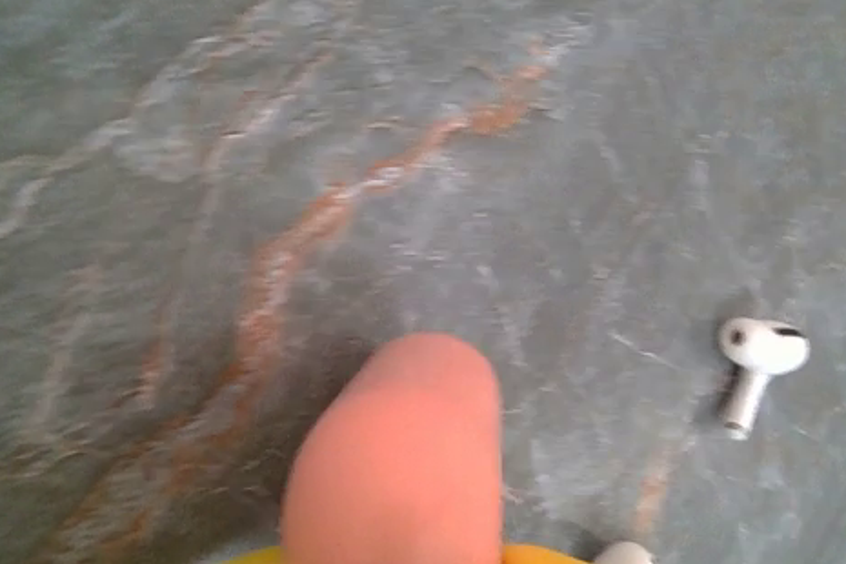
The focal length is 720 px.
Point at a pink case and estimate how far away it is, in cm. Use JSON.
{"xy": [392, 477], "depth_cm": 6.3}
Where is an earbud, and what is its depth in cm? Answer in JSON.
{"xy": [759, 359], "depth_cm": 18.4}
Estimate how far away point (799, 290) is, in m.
0.22
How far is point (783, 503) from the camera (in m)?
0.22
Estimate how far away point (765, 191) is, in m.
0.20
